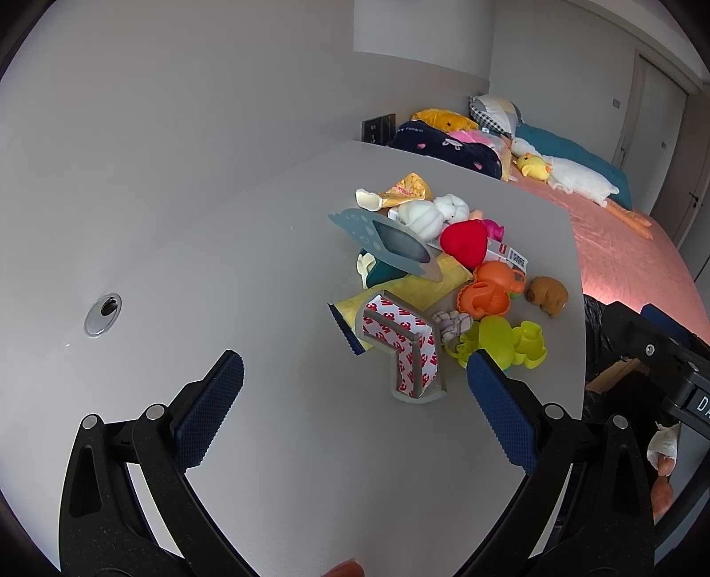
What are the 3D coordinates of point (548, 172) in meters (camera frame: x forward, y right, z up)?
(1.152, 1.060, 0.620)

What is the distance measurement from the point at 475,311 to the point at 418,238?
90mm

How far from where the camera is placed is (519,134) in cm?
140.5

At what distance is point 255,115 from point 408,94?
0.579 meters

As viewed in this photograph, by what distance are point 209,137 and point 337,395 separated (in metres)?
0.340

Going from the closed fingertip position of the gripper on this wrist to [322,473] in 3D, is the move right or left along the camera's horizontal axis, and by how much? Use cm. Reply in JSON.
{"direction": "left", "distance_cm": 2.1}

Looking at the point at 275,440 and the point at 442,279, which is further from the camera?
the point at 442,279

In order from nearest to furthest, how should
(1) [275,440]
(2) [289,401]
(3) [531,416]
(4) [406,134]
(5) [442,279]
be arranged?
(3) [531,416], (1) [275,440], (2) [289,401], (5) [442,279], (4) [406,134]

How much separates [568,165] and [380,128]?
1.309 metres

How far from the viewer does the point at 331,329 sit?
0.217 metres

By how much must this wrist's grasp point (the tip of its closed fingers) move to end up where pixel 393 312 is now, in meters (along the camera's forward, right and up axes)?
(0.048, 0.024, 0.016)

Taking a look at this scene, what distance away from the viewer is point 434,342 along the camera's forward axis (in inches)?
6.74

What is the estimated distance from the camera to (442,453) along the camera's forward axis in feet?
0.487

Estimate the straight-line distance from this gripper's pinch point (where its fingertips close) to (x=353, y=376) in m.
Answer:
0.067

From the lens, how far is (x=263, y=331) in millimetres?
213

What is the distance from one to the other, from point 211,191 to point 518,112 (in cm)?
223.9

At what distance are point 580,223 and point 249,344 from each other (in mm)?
1365

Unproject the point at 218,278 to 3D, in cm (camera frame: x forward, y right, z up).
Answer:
(25.2, -14.0, 0.6)

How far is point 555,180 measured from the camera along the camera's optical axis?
1160 millimetres

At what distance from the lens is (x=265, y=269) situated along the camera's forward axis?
26.3cm

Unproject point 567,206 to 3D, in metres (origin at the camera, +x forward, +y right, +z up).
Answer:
(1.025, 1.046, 0.389)

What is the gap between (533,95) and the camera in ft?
5.830

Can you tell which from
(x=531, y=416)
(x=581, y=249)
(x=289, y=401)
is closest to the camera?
(x=531, y=416)

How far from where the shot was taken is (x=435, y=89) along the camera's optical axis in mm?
852

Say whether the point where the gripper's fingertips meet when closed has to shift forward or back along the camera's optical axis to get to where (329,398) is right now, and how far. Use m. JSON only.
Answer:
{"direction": "forward", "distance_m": 0.046}

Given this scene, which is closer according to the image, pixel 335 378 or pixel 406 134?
pixel 335 378

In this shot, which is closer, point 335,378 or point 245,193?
point 335,378
